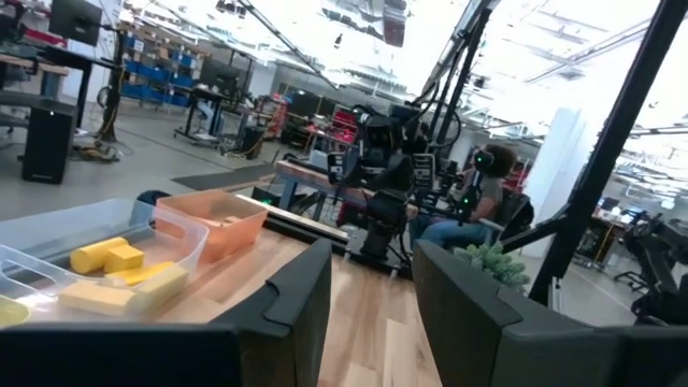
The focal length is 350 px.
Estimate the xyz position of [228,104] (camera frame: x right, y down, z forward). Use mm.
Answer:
(-1756, -1371, 5176)

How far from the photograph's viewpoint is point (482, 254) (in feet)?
2.046

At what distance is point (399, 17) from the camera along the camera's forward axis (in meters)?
4.046

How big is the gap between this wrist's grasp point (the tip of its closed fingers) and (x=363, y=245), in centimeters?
67.9

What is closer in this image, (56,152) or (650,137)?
(56,152)

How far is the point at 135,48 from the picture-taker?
4.585 meters

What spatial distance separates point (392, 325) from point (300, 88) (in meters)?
4.953

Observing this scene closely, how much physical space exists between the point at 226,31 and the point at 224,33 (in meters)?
0.045

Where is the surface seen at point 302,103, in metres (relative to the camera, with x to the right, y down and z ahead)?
(-0.641, -1.366, 5.113)

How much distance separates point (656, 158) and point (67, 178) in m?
6.369

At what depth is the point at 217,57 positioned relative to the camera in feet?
16.861

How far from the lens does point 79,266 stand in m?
0.413

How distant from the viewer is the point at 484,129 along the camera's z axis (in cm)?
480.2

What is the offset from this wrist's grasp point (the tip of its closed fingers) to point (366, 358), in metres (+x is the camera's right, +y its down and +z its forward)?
(0.015, 0.186, 0.332)

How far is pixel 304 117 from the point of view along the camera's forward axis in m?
5.080

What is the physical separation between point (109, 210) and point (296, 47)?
502.2 cm

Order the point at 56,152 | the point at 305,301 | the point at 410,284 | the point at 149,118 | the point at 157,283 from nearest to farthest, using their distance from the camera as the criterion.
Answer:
the point at 305,301
the point at 157,283
the point at 410,284
the point at 56,152
the point at 149,118

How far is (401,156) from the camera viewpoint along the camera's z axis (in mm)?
587

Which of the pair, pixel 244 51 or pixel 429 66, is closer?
pixel 429 66

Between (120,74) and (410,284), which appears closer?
(410,284)

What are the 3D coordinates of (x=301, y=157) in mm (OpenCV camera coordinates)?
(-279, -246, 2180)

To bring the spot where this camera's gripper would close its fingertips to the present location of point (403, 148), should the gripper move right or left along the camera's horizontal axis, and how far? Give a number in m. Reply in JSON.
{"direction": "right", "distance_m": 0.091}

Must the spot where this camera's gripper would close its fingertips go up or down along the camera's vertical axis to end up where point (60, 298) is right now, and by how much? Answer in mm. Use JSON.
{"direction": "down", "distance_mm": 84}

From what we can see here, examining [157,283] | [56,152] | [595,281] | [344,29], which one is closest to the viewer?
[157,283]

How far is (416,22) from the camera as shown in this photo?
435.9 cm

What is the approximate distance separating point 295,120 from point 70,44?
2672 mm

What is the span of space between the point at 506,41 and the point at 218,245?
16.086ft
